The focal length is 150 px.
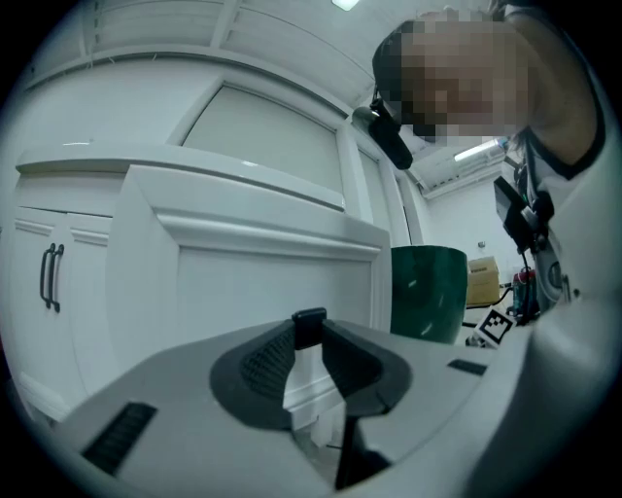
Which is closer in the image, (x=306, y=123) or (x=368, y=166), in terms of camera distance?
(x=306, y=123)

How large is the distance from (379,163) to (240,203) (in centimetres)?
285.2

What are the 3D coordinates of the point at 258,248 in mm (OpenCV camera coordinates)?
(-38, -1, 106)

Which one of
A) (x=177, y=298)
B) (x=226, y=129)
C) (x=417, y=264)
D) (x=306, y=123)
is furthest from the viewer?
(x=306, y=123)

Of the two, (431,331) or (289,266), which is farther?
(431,331)

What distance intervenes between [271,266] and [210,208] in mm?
61

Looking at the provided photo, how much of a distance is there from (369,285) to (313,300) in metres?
0.082

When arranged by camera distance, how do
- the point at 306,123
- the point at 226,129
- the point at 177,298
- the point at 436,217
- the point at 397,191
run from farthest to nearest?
the point at 436,217 > the point at 397,191 > the point at 306,123 > the point at 226,129 > the point at 177,298

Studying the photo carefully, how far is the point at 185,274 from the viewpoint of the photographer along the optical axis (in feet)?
0.268

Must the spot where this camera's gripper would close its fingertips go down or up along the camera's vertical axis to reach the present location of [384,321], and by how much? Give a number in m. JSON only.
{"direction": "down", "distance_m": 0.044}

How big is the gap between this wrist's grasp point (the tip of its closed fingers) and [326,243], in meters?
0.063

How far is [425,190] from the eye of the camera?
118.03 inches

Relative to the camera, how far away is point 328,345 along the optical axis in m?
0.087

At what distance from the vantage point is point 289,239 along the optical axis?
4.55 inches

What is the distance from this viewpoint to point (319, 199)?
13.68 inches

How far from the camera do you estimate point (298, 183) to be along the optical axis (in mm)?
322

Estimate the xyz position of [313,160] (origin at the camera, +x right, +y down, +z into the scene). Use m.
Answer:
(0.047, -0.916, 1.366)

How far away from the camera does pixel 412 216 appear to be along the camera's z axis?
240.1 centimetres

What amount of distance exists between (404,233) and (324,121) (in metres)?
1.893

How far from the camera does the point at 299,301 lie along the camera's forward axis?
124 mm

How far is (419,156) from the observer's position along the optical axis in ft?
7.070

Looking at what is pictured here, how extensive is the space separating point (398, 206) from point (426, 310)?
1.779 metres

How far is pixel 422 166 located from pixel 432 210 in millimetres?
1200

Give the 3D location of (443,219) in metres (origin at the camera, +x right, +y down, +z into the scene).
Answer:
(3.286, -0.733, 2.802)

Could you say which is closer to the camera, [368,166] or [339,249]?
[339,249]

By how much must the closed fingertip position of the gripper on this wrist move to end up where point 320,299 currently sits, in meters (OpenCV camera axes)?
(0.003, -0.006, 0.025)

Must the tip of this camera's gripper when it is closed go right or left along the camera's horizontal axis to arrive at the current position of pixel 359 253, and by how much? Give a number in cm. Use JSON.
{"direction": "right", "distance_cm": 4.7}
